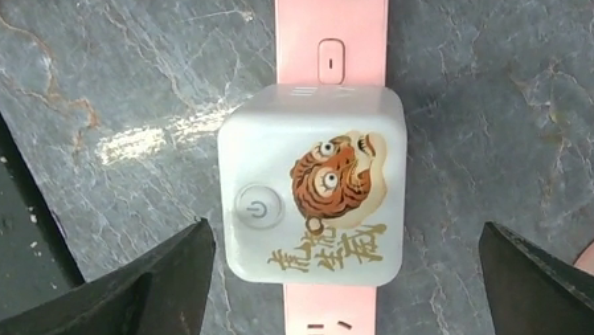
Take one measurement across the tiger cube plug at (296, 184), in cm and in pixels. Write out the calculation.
True size ≈ 5.6 cm
Edges: (222, 184), (404, 186)
Size in pixels = √((404 − 222)² + (186 − 184)²) = 182 px
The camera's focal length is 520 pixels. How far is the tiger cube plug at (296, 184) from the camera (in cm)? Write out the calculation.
Distance = focal length × true size / size in pixels = 520 × 5.6 / 182 = 16.0 cm
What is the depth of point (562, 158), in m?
0.25
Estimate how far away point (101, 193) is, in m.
0.25
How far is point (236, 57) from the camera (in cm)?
23.2
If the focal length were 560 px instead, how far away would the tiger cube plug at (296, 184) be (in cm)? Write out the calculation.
Distance = focal length × true size / size in pixels = 560 × 5.6 / 182 = 17.2 cm
